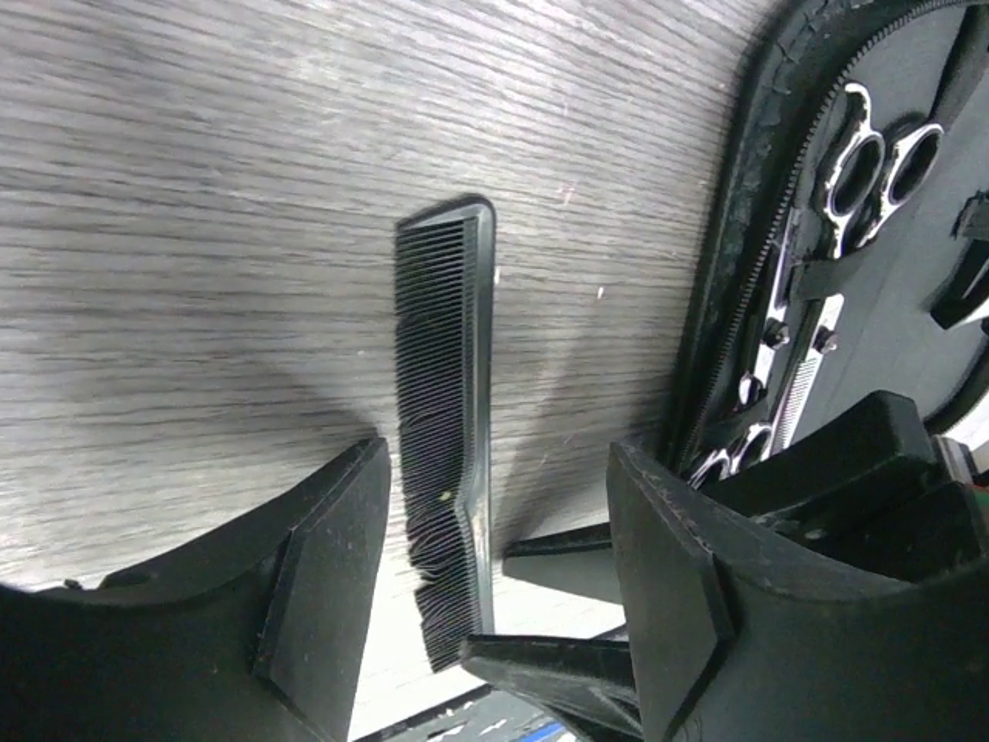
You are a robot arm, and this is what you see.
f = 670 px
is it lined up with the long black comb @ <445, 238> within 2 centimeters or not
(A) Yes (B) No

B

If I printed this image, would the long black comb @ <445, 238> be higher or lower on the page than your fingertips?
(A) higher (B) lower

A

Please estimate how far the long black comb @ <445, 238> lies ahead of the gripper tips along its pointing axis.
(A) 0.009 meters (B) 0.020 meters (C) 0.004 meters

B

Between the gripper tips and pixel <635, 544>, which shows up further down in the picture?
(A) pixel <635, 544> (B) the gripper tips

A

